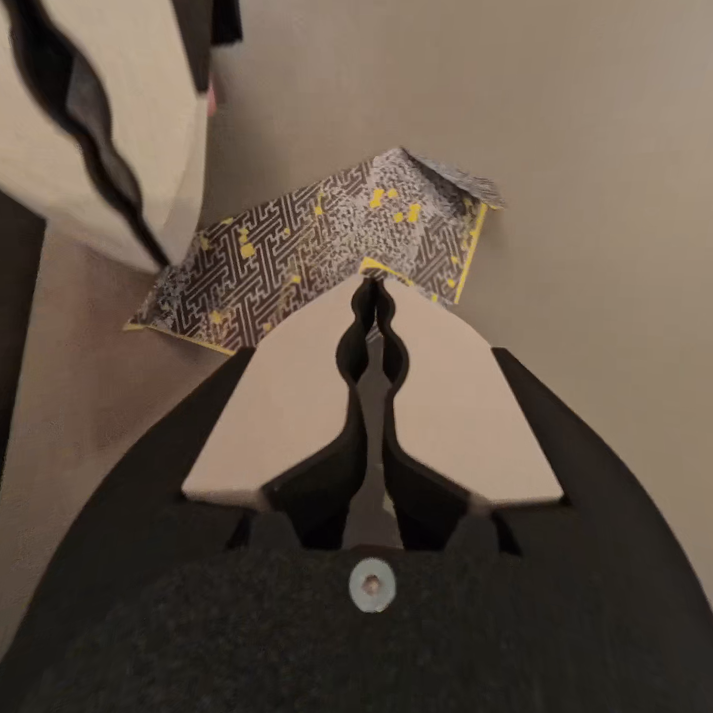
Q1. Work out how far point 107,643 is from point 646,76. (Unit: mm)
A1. 274 mm

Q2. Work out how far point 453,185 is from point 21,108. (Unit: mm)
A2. 146 mm

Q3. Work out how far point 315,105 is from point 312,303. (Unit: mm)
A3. 113 mm

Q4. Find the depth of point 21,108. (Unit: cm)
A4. 9.1 cm

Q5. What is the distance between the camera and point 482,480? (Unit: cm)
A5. 6.7 cm

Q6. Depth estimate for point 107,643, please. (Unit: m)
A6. 0.049 m

